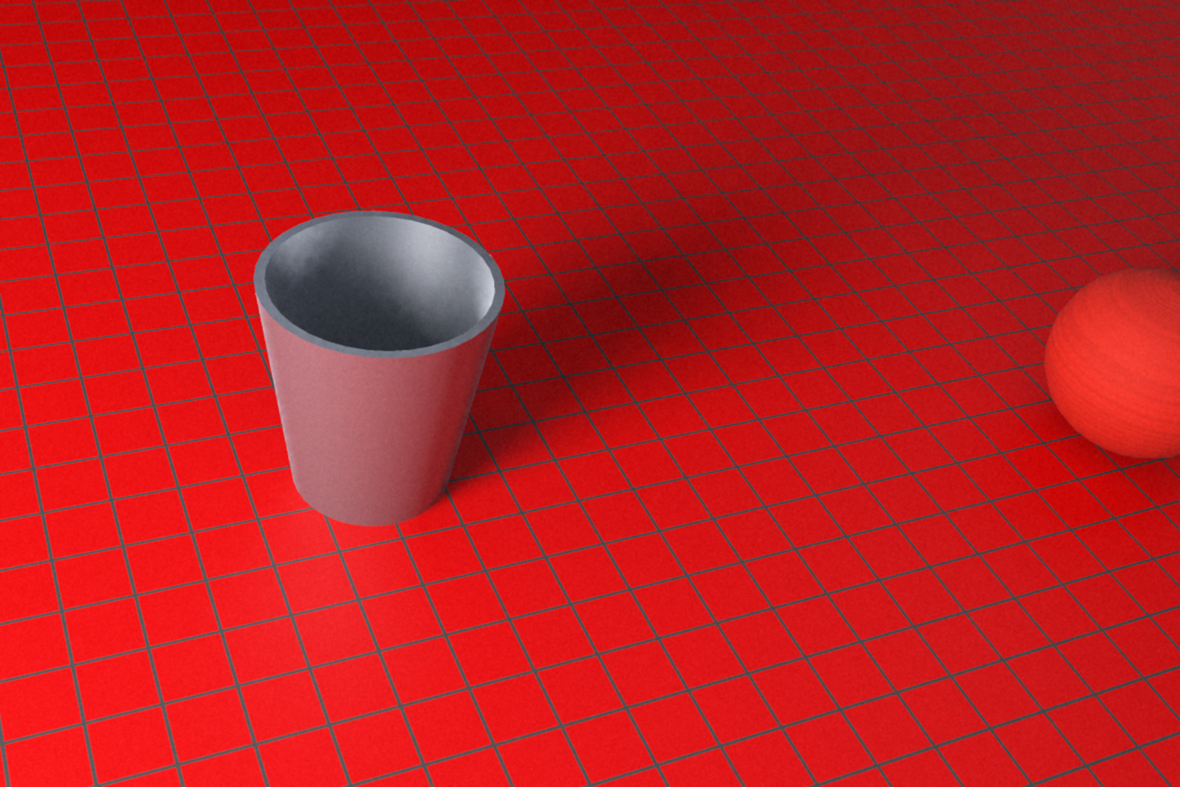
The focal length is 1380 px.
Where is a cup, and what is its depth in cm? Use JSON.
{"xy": [374, 403], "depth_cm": 38.1}
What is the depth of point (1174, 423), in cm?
46.5
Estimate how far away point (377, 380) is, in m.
0.374
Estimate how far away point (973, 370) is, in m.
0.529
